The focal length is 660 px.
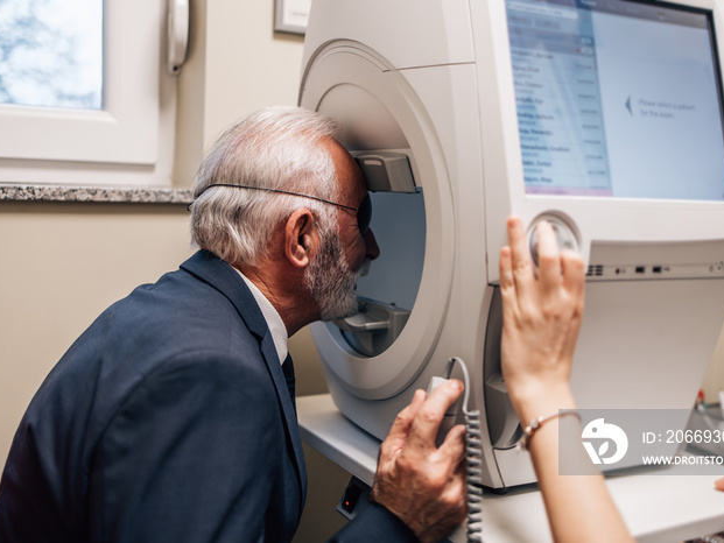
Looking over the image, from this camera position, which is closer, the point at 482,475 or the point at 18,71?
the point at 482,475

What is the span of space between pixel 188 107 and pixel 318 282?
65 centimetres

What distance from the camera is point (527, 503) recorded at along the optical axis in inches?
33.8

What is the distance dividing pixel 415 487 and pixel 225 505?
0.74 feet

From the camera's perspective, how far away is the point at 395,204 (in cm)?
113

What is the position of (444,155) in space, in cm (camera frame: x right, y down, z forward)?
(10, -14, 80)

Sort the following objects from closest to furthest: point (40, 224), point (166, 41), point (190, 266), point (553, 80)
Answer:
point (553, 80) < point (190, 266) < point (40, 224) < point (166, 41)

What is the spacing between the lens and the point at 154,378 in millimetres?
723

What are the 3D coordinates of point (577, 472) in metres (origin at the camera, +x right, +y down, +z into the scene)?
(0.24, 0.22, 0.72)

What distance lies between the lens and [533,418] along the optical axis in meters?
0.74

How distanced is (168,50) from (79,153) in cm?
29

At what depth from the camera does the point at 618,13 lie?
2.73 ft

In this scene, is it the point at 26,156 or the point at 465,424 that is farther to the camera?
the point at 26,156

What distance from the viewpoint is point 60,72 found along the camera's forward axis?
1423 millimetres

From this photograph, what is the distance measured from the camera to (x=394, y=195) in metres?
1.13

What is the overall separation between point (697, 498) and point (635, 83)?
558 millimetres

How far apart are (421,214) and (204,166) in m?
0.35

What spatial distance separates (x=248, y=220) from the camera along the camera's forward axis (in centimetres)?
97

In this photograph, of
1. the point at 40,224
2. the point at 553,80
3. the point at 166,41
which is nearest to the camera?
the point at 553,80

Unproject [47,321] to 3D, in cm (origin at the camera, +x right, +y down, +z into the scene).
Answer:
(-59, 9, 124)

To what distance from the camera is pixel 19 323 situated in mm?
1221

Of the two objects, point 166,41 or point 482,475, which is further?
point 166,41

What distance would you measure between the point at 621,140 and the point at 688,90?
15 cm
